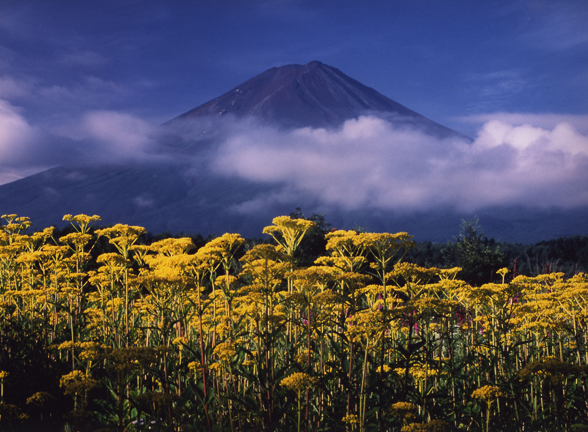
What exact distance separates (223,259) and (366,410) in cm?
231

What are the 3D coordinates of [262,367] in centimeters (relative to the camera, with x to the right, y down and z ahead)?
(-32, 152, 387)

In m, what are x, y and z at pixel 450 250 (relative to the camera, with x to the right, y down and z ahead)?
(11.76, 2.63, 29.00)

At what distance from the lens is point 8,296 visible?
17.9ft

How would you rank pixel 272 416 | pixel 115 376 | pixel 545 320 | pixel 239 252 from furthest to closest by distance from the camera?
1. pixel 239 252
2. pixel 545 320
3. pixel 115 376
4. pixel 272 416

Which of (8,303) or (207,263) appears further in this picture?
(8,303)

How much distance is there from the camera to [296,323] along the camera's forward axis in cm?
371

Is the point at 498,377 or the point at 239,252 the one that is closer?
the point at 498,377

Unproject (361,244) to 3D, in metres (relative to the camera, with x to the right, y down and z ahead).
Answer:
(0.78, 0.33, 4.50)

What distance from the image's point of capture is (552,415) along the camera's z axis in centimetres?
383

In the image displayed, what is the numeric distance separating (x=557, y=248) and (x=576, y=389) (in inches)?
1059

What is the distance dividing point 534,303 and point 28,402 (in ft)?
19.8

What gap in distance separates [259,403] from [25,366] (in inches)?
121

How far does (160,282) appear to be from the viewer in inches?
159

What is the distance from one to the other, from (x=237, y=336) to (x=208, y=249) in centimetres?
114

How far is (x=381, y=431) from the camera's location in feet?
11.7

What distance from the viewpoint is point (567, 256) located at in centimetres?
2591

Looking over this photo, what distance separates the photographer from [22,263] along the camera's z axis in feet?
21.4

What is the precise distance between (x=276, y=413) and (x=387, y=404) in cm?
101

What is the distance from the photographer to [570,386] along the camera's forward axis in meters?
4.52

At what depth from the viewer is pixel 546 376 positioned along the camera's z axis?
3633mm

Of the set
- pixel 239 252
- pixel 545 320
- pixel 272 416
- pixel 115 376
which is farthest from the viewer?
pixel 239 252

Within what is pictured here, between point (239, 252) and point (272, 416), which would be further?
point (239, 252)
